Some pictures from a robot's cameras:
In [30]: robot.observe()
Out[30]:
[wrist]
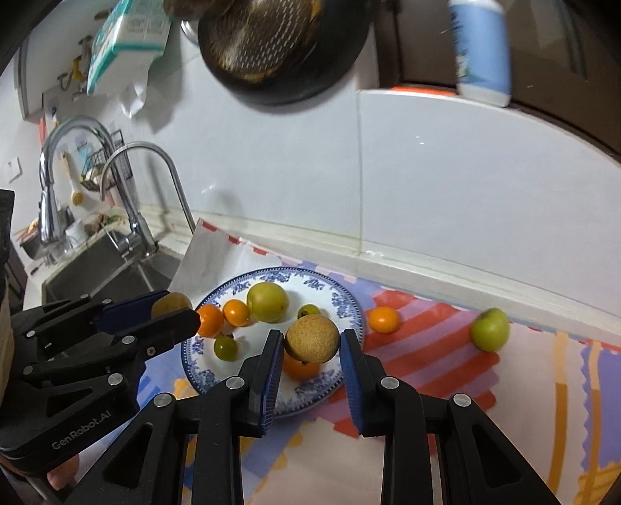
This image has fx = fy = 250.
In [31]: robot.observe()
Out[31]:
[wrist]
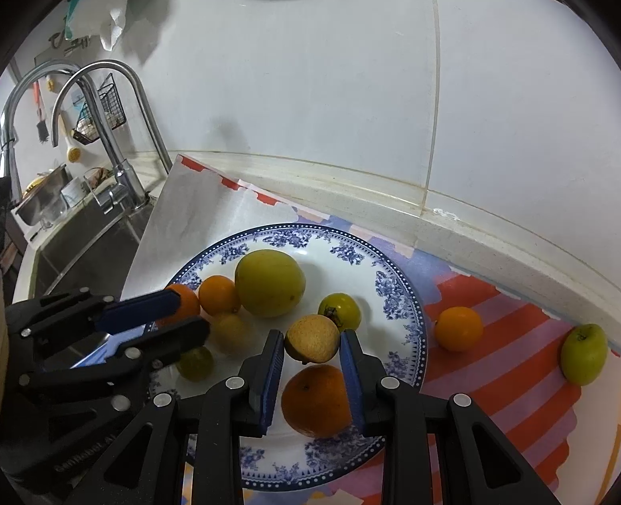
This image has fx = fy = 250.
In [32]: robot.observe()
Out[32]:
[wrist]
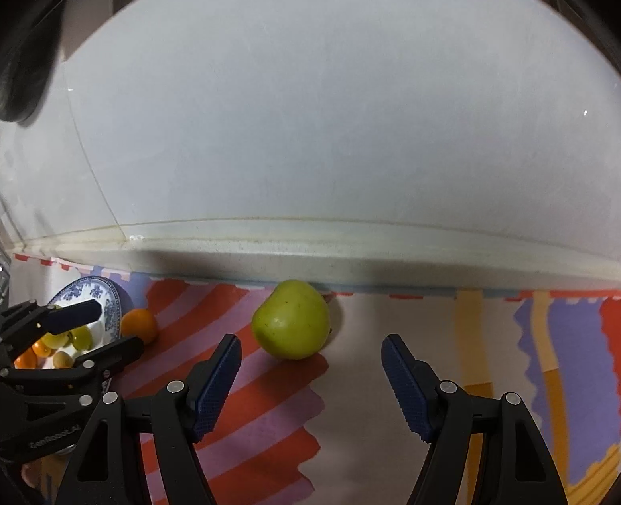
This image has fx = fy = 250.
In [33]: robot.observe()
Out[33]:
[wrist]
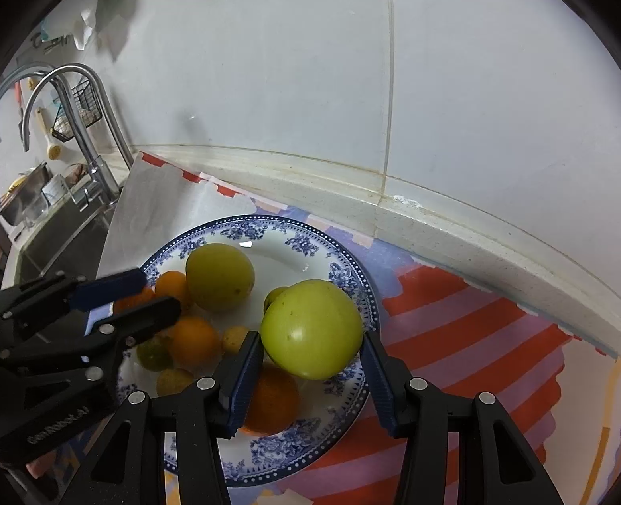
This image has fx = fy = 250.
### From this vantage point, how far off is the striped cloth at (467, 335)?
around 14.2cm

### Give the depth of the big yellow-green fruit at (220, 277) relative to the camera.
around 14.9cm

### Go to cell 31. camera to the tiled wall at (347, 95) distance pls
around 16.3cm

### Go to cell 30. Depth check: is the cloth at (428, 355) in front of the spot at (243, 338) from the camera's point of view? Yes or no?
yes

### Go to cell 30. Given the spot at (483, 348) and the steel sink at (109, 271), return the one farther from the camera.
the steel sink at (109, 271)

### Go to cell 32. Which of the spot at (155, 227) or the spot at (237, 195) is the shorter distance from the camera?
the spot at (237, 195)

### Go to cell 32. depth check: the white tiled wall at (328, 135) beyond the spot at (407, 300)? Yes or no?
no

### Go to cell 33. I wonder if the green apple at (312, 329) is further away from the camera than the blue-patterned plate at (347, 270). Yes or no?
no

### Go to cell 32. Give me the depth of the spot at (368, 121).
around 11.6cm

